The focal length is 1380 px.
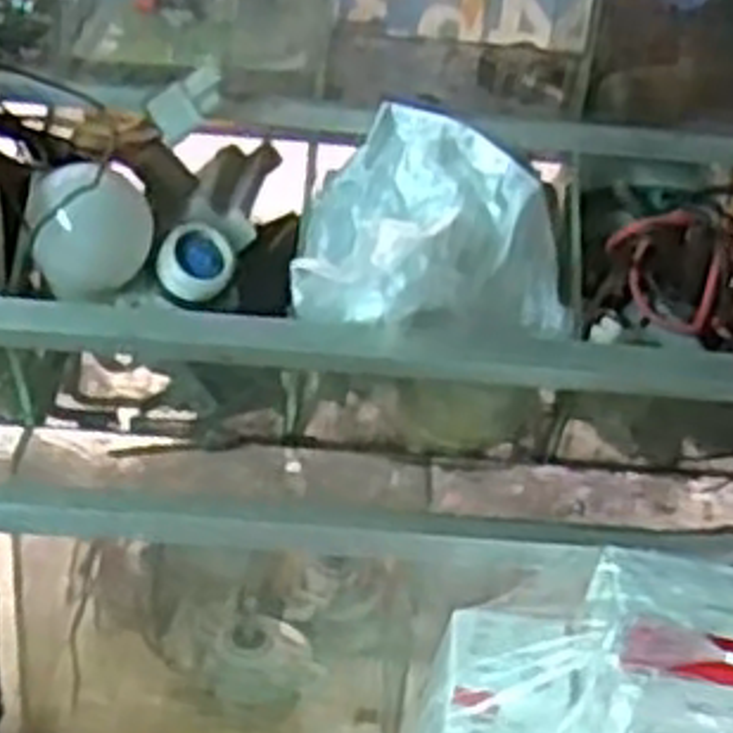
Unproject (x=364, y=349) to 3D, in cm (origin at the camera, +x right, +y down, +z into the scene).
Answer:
(-0.1, -0.6, 49.0)

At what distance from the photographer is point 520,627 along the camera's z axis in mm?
501

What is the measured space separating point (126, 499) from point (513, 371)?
149 mm

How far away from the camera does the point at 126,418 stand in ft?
1.780

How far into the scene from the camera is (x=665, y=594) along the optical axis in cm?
47.6

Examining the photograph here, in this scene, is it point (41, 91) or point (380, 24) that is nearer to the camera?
point (41, 91)

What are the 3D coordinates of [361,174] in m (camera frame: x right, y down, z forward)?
(-0.002, -0.070, 0.514)

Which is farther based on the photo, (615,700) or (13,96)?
(13,96)

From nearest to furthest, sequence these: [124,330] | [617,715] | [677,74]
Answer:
[617,715]
[124,330]
[677,74]

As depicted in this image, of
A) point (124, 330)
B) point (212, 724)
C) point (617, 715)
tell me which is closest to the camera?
point (617, 715)

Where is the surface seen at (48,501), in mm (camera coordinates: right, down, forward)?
(-116, 49, 502)

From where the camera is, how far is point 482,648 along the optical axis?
1.615 feet

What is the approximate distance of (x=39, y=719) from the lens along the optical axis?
0.602m

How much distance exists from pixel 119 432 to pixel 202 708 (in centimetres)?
14.4

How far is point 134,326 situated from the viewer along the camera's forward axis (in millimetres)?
487

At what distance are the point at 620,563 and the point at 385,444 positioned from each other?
0.107 m

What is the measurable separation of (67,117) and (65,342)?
0.407 feet

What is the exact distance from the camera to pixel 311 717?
0.599 meters

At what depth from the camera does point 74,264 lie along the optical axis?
48.2cm

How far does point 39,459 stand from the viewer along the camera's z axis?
0.520 metres

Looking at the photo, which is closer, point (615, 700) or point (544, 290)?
point (615, 700)

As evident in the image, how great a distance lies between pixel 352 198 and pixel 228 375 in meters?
0.080

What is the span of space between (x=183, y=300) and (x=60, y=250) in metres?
0.047
